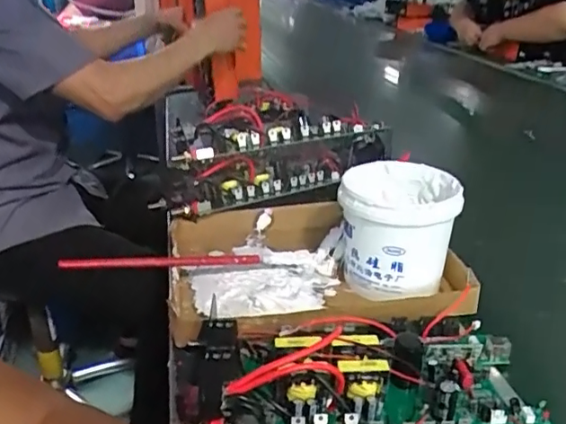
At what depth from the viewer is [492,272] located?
147.9cm

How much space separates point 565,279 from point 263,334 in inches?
46.23

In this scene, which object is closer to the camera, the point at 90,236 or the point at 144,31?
the point at 90,236

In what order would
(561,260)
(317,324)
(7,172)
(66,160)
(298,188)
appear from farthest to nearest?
(561,260), (66,160), (7,172), (298,188), (317,324)

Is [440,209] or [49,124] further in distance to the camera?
[49,124]

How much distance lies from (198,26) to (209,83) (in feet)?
0.394

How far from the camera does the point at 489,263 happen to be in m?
1.466

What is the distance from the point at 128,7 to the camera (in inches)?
66.03

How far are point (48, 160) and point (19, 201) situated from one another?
98 mm

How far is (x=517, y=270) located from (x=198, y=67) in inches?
37.50

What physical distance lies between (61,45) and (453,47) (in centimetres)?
164.0

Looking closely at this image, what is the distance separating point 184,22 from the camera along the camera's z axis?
1206 mm

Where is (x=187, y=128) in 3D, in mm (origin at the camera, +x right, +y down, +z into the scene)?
(-117, -102, 686)

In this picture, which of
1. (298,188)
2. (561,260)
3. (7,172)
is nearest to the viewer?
(298,188)

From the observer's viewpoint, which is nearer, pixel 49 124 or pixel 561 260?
pixel 49 124

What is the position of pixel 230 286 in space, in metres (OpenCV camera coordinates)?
(-0.059, 0.083, 0.629)

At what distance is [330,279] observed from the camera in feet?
2.085

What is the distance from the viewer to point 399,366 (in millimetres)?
468

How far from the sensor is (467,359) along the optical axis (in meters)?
0.495

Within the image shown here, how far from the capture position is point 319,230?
29.90 inches

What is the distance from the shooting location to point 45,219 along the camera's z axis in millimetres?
1054

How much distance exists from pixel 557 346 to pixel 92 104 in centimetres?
132.8

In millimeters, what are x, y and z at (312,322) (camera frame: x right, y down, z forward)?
(26, 100, 506)
